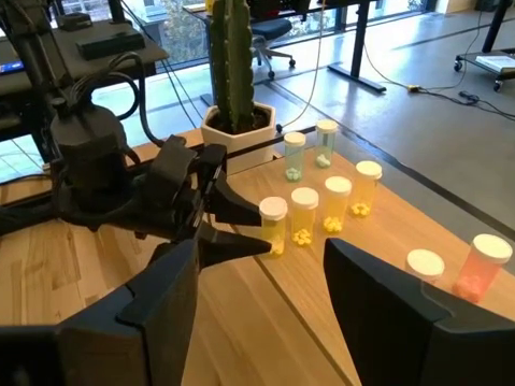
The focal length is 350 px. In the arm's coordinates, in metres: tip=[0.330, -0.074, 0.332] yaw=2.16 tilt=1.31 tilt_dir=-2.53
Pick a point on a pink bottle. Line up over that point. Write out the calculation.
Pink bottle: pixel (490, 252)
Where the gripper would land: below the picture
Error right in the picture ≈ 0.182 m
Error up in the picture ≈ 0.114 m
Picture right, in the arm's axes = (cos(yaw), sin(yaw)) = (cos(2.16), sin(2.16)) = (-0.556, 0.831)
Picture up, in the arm's axes = (-sin(yaw), cos(yaw)) = (-0.831, -0.556)
Move = error right × picture right + error up × picture up = 0.182 × (-0.556, 0.831) + 0.114 × (-0.831, -0.556) = (-0.196, 0.088) m
New position = tip + move = (0.330, -0.074) + (-0.196, 0.088) = (0.134, 0.014) m
Length of the move = √((-0.196)² + 0.088²) = 0.215 m
Lined up to begin with (within 0.02 m)? 0.215 ≥ 0.02, so no
